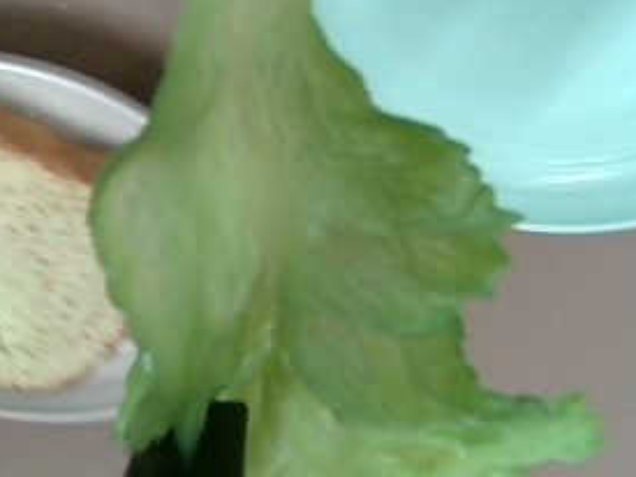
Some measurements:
Tell me the distance from the camera to point (396, 466). Report lengths in cm. Leave out the unit.
Answer:
15.4
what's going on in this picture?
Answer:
a green lettuce leaf is up close to the camera, with a slice of bread on a pale plate to the left and a turquoise dish at the top right.
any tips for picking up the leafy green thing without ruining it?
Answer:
grip it gently by the thick stem part so the thin leaf doesn't tear or bruise.
Would the lettuce leaf at (287, 267) be farther from the viewpoint than point (8, 431)?
Answer:
nope
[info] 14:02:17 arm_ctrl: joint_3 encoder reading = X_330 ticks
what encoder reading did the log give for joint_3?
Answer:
the log gave X_330 ticks for joint_3.
Which sits closer to the camera, point (56, 274) or point (387, 415), in this frame?
Answer:
point (387, 415)
Can you tell how far point (593, 151) is from the camera? Report lengths in cm. Leave out the unit.
Answer:
32.5
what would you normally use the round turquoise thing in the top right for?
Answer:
serving or holding food
